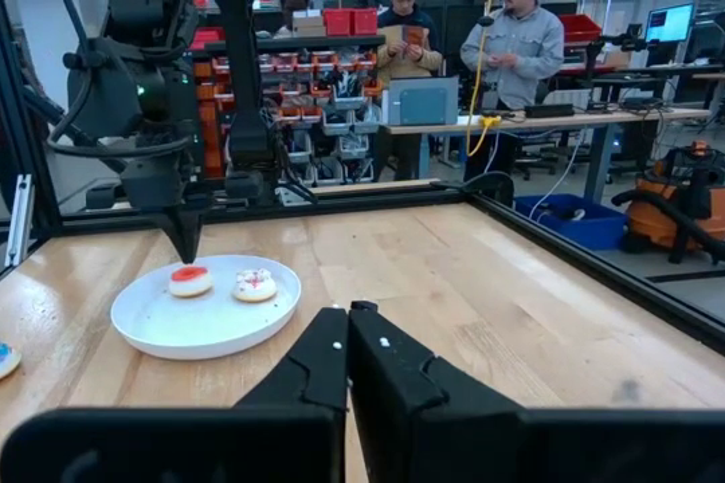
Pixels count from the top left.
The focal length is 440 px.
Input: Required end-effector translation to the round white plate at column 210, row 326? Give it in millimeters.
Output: Left 104 mm, then down 175 mm, then forward 281 mm.
